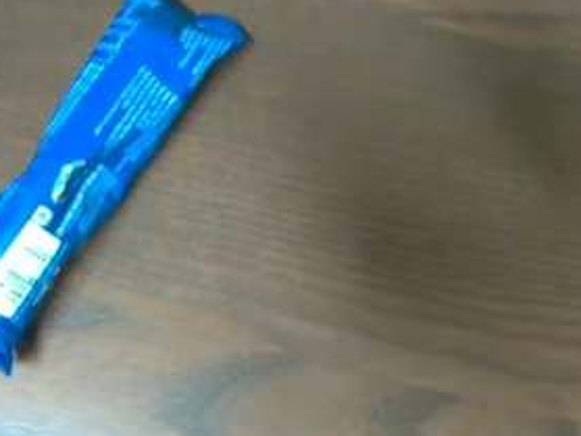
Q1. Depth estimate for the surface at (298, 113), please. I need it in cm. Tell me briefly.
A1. 33.3 centimeters or so.

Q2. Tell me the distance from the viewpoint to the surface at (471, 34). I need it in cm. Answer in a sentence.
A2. It's about 35.1 centimeters away.

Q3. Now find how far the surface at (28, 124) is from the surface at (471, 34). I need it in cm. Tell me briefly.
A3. roughly 22.6 centimeters

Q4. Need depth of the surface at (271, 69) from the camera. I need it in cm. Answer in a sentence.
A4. It's roughly 33.7 centimeters from the lens.

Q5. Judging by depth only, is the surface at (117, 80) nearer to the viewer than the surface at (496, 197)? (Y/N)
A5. Y

